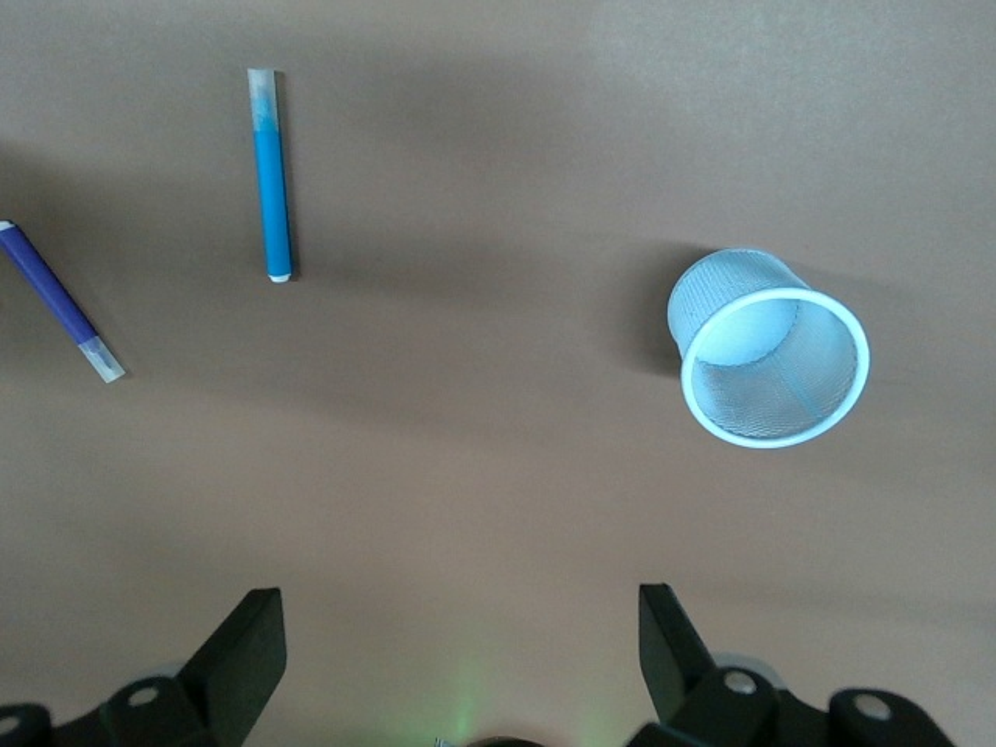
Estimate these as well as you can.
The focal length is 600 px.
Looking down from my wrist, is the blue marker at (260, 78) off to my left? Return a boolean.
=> true
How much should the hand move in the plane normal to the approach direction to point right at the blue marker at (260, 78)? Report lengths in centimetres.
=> 13.2 centimetres to the left, 21.4 centimetres up
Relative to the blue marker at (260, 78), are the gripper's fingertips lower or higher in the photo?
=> lower
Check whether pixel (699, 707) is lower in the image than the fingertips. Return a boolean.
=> true
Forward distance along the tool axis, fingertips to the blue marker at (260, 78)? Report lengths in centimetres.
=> 22.2 centimetres
